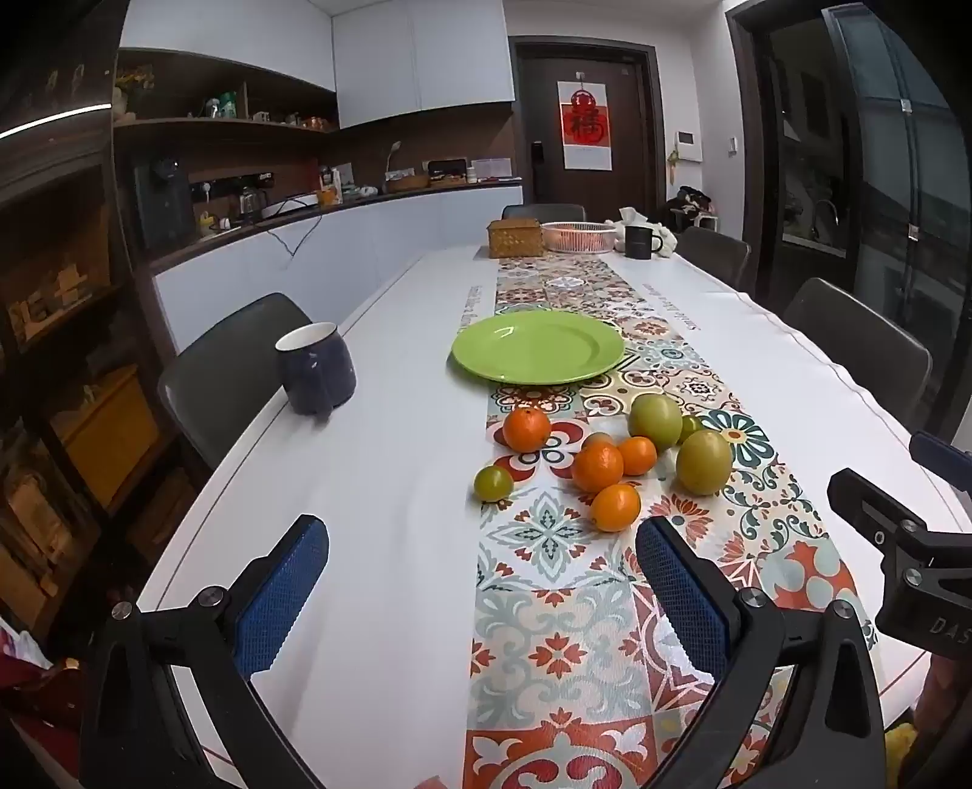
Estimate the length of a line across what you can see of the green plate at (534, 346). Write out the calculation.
Real size ≈ 21.7 cm
Edges: (452, 347), (623, 347)
Apparent size = 623 - 452 = 171 px
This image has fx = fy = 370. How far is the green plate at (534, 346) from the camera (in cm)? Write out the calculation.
Depth = focal length × real size / apparent size = 370 × 21.7 / 171 = 47.0 cm
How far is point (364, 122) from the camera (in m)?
1.571
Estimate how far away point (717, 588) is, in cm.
6.6
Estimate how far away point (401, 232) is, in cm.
196.2
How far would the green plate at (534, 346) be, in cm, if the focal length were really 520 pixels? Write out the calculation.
Depth = focal length × real size / apparent size = 520 × 21.7 / 171 = 66.0 cm
